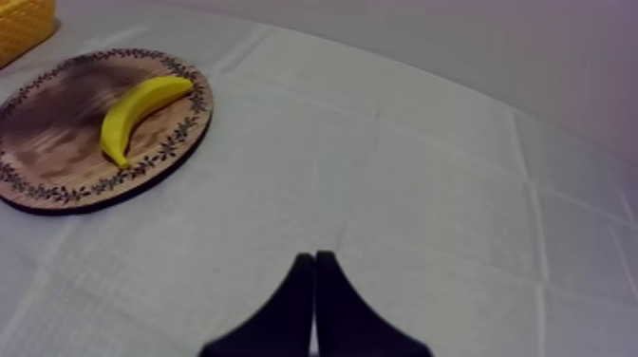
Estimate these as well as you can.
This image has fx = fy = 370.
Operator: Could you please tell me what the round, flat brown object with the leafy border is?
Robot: It is a round wooden board or plate decorated with a leafy border.
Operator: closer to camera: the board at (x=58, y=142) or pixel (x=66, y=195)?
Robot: Going with pixel (x=66, y=195).
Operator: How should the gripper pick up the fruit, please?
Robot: Gently, around its middle
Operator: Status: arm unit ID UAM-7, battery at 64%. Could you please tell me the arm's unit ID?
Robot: UAM-7
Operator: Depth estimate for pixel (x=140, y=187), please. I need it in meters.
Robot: Pixel (x=140, y=187) sits about 0.305 m away.
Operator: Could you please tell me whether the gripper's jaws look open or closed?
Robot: Closed, or nearly so
